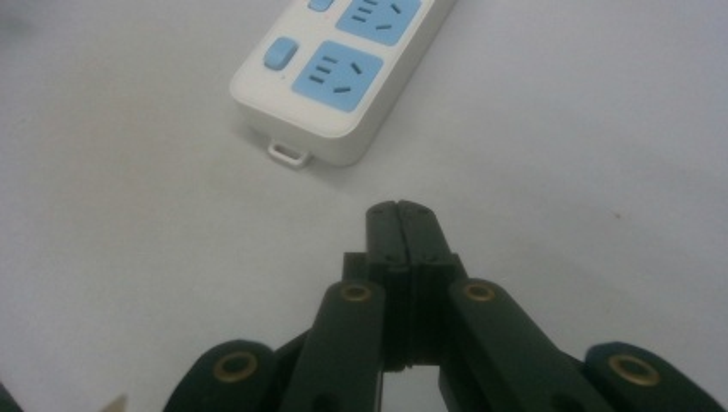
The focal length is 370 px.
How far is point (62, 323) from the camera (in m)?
0.173
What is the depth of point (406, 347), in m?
0.080
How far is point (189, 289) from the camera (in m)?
0.173
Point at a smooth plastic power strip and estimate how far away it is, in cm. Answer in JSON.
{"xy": [320, 81], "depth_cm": 17.6}
